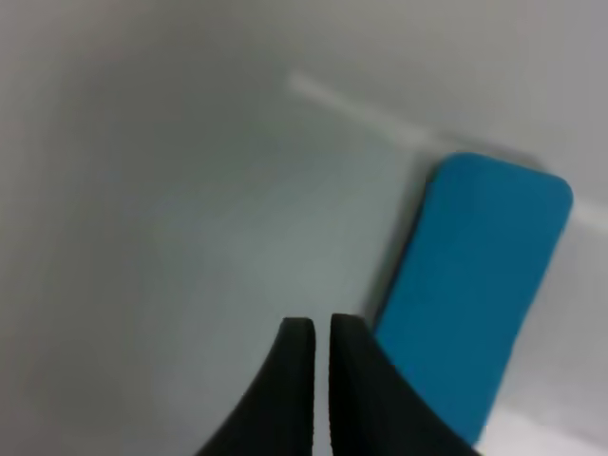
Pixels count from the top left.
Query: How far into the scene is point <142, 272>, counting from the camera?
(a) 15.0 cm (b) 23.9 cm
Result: b
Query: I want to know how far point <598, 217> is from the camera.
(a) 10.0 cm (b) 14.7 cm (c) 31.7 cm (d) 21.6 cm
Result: d
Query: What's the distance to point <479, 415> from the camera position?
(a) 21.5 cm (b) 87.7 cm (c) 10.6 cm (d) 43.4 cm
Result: a
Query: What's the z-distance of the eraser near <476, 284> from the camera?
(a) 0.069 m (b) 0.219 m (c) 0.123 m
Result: b
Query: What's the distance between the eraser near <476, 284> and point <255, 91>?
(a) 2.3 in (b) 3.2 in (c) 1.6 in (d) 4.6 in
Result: d
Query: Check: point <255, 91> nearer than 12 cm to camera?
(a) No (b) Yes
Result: a
